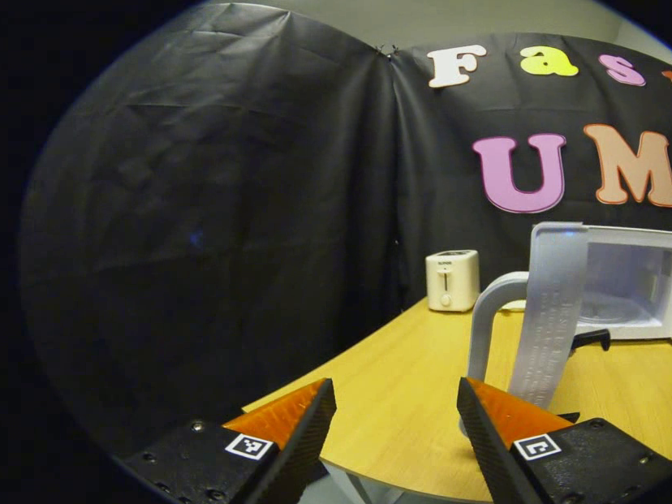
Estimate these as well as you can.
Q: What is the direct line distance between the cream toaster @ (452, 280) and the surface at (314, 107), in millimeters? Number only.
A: 662
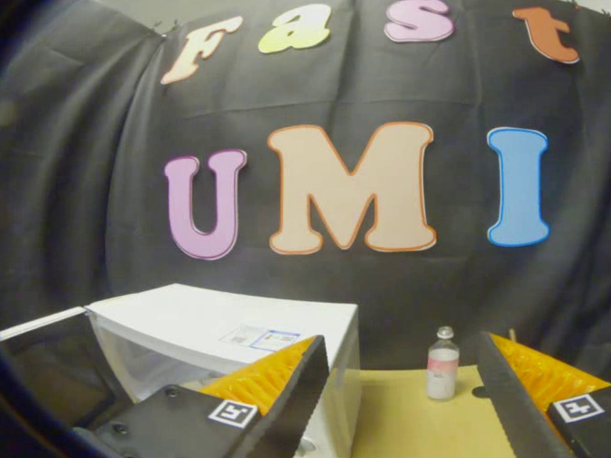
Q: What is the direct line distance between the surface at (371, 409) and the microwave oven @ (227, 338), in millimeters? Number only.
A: 327
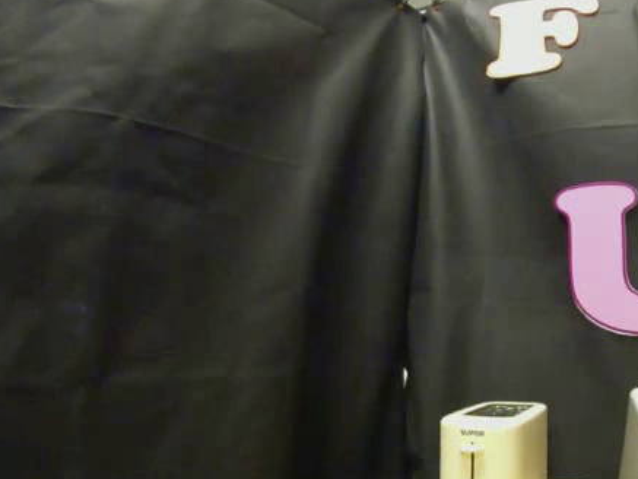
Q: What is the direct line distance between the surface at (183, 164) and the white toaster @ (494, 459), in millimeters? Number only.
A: 611
